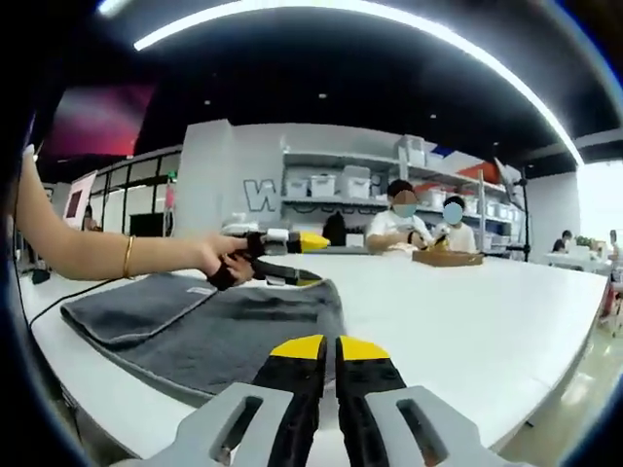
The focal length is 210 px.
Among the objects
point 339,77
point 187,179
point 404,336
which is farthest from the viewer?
point 187,179

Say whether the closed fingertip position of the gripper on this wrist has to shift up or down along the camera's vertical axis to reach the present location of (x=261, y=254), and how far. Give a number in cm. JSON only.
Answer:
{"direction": "up", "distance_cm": 3.8}

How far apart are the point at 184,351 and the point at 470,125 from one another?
4396mm

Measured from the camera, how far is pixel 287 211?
323.0cm

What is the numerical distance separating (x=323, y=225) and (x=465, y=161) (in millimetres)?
3555

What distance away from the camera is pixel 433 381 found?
0.14m

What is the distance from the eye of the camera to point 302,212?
10.693 ft

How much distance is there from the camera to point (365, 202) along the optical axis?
8.204 feet

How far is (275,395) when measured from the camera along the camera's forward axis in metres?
0.06

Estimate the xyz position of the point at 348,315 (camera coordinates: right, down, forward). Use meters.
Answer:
(0.043, 0.123, 0.332)

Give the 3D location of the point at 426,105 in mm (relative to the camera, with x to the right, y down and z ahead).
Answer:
(1653, -2182, 2416)

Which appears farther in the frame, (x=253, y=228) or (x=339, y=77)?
(x=339, y=77)

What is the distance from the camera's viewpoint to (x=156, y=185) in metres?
3.28

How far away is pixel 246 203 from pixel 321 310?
10.415 feet

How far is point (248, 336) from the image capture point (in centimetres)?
23.0

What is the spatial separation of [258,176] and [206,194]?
0.90 m

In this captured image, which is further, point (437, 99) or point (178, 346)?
point (437, 99)

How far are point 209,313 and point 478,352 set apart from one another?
38.8 cm

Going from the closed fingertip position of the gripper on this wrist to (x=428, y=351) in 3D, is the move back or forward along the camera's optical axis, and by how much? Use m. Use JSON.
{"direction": "forward", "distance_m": 0.072}

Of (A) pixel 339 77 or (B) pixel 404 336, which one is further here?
(A) pixel 339 77

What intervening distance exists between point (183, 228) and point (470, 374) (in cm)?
361.7

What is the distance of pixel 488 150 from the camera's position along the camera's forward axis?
316.0 cm

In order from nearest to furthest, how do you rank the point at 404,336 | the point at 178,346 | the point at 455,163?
the point at 178,346 → the point at 404,336 → the point at 455,163

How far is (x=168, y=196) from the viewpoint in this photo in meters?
2.61

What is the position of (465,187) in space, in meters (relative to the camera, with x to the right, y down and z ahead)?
(2.799, -1.092, 3.214)

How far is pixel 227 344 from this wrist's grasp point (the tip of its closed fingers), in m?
0.16

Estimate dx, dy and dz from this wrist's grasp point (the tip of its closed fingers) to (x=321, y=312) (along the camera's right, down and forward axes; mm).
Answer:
(-12, 58, 196)
